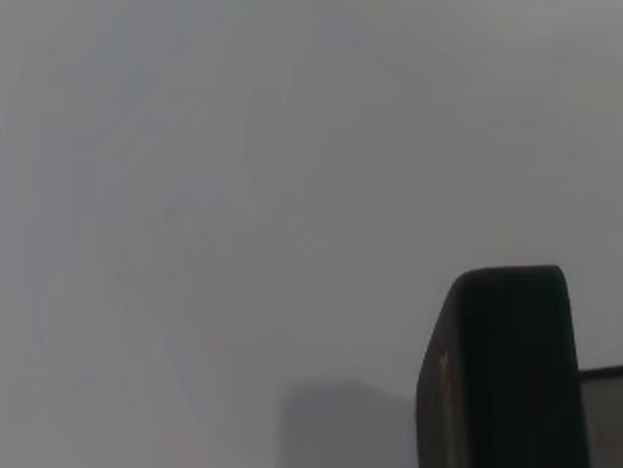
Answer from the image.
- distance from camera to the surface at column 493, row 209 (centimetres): 31.6
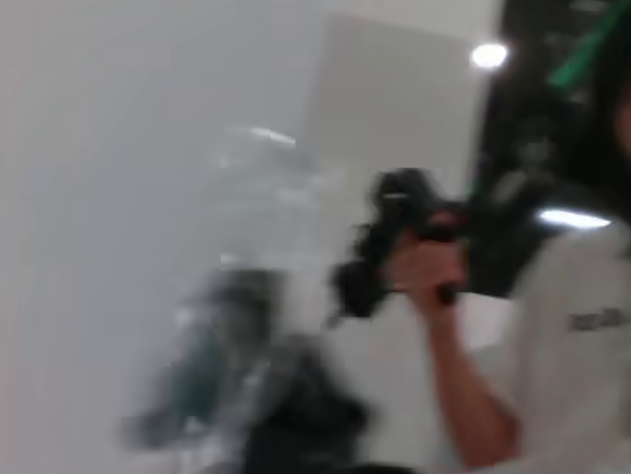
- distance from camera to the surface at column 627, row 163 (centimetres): 116.4
